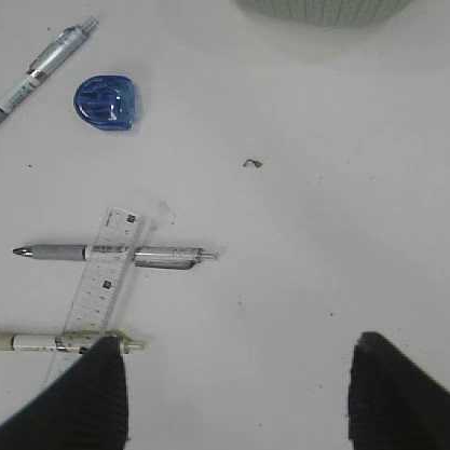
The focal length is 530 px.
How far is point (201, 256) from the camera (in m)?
0.377
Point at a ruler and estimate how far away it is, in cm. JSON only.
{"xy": [106, 269], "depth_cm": 38.0}
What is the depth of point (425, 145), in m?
0.366
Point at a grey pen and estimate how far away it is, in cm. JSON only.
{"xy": [72, 37], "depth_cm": 39.0}
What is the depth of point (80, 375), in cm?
9.8
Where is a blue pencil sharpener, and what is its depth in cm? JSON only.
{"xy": [104, 99], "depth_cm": 37.6}
